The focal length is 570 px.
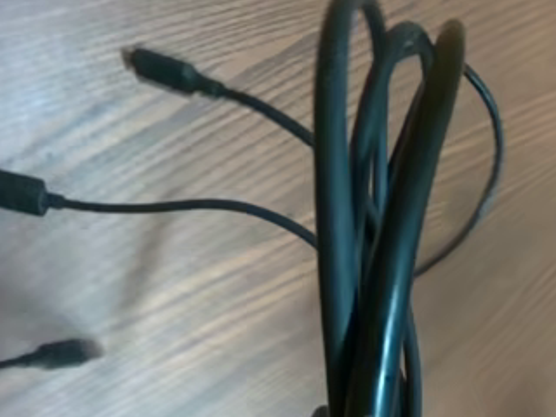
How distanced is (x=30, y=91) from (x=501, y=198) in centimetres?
38.6

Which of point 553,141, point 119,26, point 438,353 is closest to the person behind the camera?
point 119,26

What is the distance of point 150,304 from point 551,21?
46.7 centimetres

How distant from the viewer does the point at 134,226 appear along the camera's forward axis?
1.188ft

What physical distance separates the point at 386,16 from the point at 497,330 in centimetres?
29.6

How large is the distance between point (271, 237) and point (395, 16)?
207mm

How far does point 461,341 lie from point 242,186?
24.3 centimetres

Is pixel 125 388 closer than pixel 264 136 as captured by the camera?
Yes

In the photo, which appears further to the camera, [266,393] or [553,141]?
[553,141]

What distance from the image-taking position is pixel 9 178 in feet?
1.09

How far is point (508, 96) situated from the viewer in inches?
20.14

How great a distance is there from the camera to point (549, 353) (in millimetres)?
531

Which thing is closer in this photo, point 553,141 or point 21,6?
point 21,6

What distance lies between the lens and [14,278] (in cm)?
33.3

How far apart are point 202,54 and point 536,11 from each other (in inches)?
13.69

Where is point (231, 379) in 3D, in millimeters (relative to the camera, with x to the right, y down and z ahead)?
(-30, 116, 386)

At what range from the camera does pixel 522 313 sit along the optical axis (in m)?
0.51

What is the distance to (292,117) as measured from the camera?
41.1 centimetres

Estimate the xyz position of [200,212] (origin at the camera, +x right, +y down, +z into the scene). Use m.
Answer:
(-0.049, 0.003, 0.380)

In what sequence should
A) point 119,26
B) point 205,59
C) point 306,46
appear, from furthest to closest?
1. point 306,46
2. point 205,59
3. point 119,26

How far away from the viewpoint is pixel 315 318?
41.5 cm

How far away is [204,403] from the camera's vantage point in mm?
377

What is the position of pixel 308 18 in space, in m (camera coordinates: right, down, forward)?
(0.024, -0.139, 0.420)
